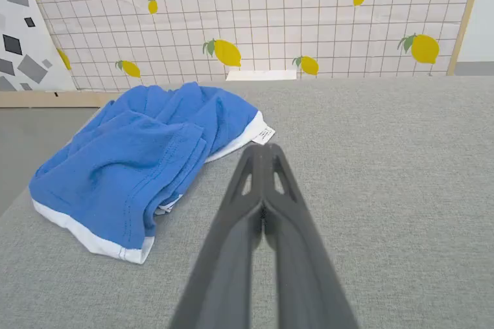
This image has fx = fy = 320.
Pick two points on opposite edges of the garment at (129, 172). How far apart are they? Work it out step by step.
Real size ≈ 20.0 cm
Edge pixels: (73, 234), (208, 87)
Size in the image = √((208 − 73)² + (234 − 87)²) = 200 px
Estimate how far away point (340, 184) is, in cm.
28.7
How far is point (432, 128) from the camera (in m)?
0.341
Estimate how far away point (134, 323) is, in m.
0.215
